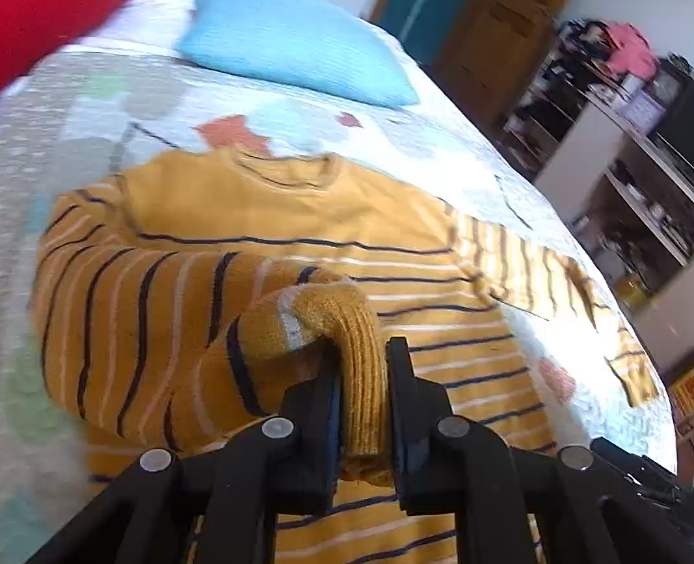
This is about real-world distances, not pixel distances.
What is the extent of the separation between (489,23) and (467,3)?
0.382 meters

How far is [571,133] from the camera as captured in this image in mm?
1631

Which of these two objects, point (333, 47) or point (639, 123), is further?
point (639, 123)

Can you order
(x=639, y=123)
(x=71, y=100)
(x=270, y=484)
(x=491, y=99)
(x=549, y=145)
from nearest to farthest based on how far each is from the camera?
(x=270, y=484)
(x=71, y=100)
(x=639, y=123)
(x=549, y=145)
(x=491, y=99)

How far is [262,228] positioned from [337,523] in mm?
265

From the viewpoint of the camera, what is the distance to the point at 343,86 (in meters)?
0.604

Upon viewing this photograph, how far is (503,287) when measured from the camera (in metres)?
0.446

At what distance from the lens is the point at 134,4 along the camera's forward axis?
70.4cm

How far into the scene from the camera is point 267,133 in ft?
1.637

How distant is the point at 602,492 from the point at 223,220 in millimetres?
362

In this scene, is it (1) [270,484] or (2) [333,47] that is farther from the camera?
(2) [333,47]

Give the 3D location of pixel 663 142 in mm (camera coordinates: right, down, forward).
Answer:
(1565, -650, 1431)

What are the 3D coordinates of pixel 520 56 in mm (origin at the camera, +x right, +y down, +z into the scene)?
(1189, -1529, 2245)

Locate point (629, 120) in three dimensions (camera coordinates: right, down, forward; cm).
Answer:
(149.7, -82.0, 159.6)

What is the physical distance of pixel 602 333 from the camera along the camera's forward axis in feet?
1.550

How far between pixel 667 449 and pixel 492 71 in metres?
2.812

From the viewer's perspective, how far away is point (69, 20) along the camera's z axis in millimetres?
418

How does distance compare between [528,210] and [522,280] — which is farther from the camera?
[528,210]

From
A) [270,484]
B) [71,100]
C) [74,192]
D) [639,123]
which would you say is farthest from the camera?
[639,123]

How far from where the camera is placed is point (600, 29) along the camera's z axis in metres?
1.539

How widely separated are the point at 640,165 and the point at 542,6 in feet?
4.751

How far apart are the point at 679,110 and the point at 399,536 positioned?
7.082ft

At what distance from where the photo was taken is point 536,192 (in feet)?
2.157
